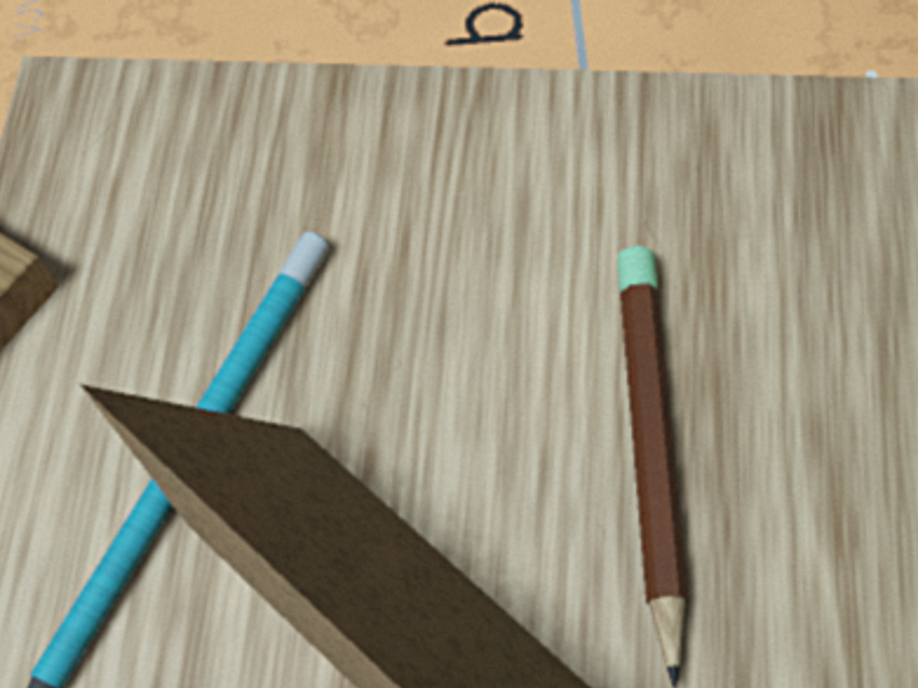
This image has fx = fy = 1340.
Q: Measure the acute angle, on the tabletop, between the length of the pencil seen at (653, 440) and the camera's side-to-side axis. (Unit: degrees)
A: 89 degrees
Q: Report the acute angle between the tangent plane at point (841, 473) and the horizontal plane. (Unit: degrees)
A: 0 degrees
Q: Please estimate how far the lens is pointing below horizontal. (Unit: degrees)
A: 62 degrees
